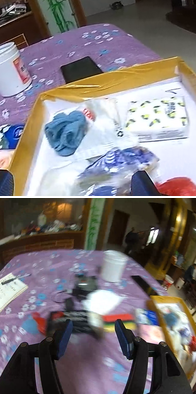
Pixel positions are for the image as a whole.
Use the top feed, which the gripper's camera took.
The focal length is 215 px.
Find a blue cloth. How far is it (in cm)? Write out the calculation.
Position in the image: (65, 132)
Endpoints: (51, 147), (84, 114)
Size in pixels = √((84 - 51)² + (147 - 114)²) = 47 px
Actual size ≈ 5.8 cm
Distance = focal length · actual size / size in pixels = 215 · 5.8 / 47 = 26.5 cm
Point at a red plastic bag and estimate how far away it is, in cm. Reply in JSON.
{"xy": [182, 191], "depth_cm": 13.8}
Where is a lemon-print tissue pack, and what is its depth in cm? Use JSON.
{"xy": [158, 118], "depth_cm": 22.8}
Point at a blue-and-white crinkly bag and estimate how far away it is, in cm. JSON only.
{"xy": [116, 174], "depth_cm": 17.4}
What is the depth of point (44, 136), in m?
0.32
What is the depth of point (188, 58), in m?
1.83
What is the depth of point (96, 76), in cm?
32.7
